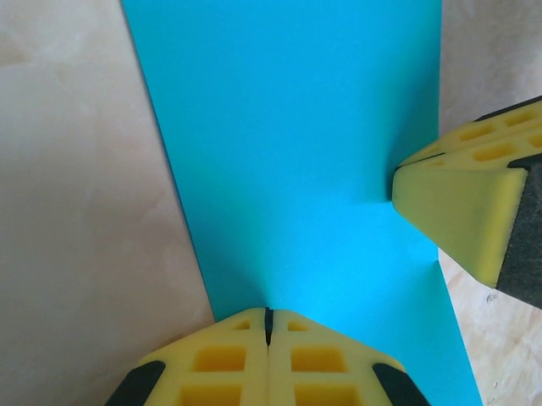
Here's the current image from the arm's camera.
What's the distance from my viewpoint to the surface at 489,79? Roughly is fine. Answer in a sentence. In camera coordinates, the surface at 489,79 has a depth of 14 centimeters.
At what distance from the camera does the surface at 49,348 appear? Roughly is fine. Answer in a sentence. The surface at 49,348 appears at a camera distance of 7 centimeters.
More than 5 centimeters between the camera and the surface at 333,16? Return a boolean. true
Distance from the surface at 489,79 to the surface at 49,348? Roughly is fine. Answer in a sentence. The surface at 49,348 and the surface at 489,79 are 18 centimeters apart.
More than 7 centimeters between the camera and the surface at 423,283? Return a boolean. true
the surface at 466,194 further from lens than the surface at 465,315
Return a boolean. false
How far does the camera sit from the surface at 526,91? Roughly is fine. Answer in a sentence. The depth of the surface at 526,91 is 17 centimeters.
